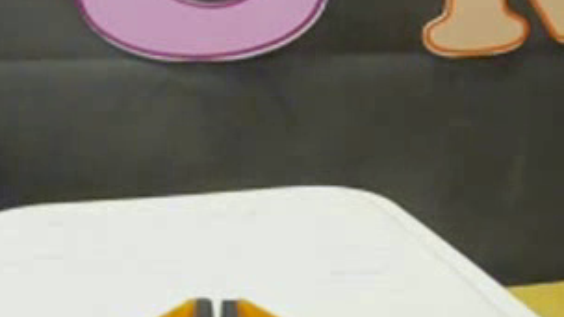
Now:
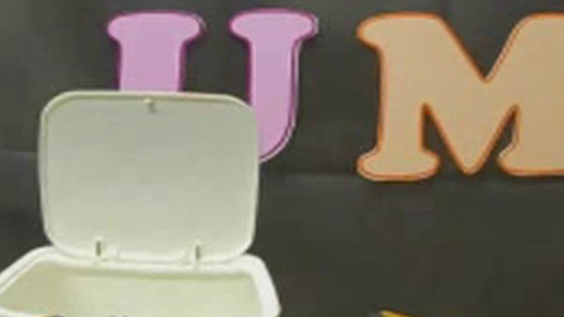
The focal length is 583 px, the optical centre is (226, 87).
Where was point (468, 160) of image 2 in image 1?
[562, 25]
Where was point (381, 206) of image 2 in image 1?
[455, 95]
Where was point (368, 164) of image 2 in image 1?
[437, 34]
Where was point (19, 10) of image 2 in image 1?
out of view
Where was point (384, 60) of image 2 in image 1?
out of view
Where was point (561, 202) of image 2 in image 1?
out of view
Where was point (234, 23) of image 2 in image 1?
out of view
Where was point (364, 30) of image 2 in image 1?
out of view
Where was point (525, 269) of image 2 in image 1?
out of view
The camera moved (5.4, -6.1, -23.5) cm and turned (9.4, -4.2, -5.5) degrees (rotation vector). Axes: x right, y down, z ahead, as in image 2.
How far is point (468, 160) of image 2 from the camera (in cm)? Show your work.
In image 1: (562, 25)
Lens distortion: too large to triangulate
Depth by eye ~ 75.2 cm
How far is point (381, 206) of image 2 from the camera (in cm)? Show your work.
In image 1: (455, 95)
Lens distortion: too large to triangulate
Depth by eye ~ 78.1 cm
